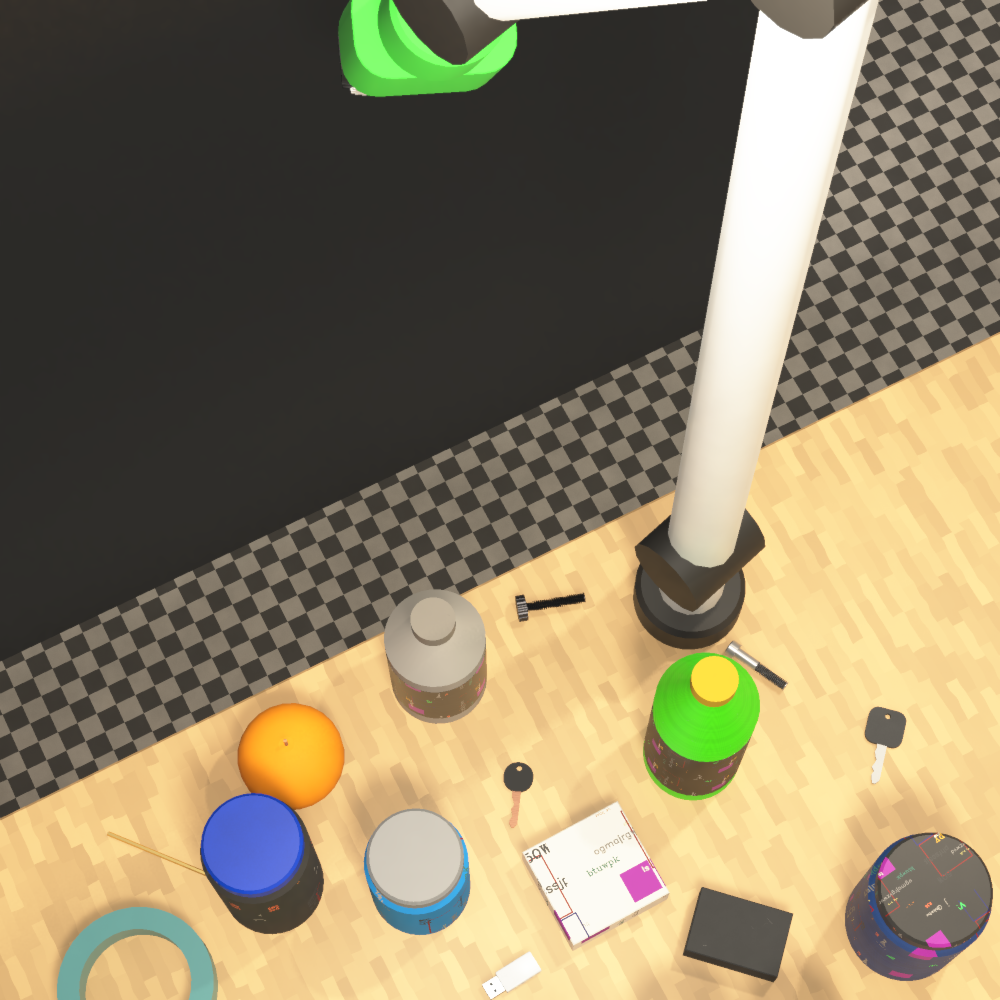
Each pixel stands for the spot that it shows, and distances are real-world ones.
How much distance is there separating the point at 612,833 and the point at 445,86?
56.1 cm

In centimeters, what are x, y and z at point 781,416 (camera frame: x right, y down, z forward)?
(30.3, -9.0, 237.1)

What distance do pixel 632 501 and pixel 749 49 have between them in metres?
0.60

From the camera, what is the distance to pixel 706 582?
1.48 metres

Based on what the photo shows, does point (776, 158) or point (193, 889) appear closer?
point (776, 158)

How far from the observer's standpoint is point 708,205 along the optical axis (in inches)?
83.60

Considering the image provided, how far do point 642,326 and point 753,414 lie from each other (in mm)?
1089

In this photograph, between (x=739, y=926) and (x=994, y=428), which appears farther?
(x=994, y=428)

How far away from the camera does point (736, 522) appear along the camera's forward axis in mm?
1414

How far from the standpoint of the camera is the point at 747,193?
101.3cm

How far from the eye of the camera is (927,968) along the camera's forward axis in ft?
4.78

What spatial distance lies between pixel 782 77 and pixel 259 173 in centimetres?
81.4

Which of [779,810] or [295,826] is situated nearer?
[295,826]

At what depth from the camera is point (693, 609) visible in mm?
1496

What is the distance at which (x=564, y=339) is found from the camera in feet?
7.37

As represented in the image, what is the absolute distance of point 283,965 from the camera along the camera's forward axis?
152.0cm

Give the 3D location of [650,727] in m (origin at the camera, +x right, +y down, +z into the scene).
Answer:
(0.102, 0.154, 1.491)

